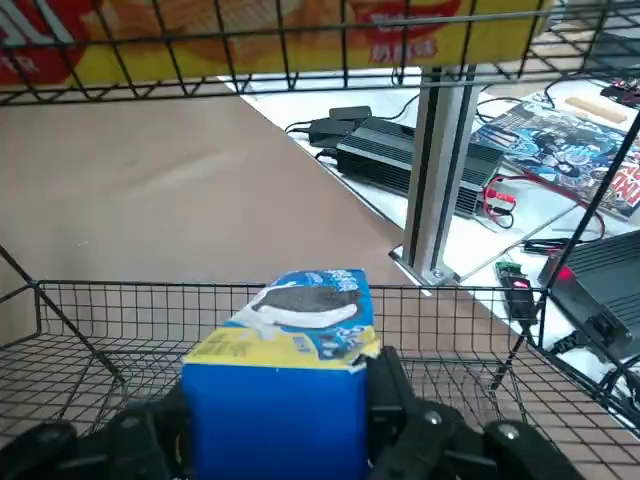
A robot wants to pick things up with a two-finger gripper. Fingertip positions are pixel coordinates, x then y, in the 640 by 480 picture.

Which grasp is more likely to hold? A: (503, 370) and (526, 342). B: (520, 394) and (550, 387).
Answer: A

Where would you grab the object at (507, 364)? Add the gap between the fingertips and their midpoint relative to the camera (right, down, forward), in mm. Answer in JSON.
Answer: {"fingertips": [[498, 356], [526, 349]], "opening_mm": 26, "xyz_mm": [162, 93, 329]}

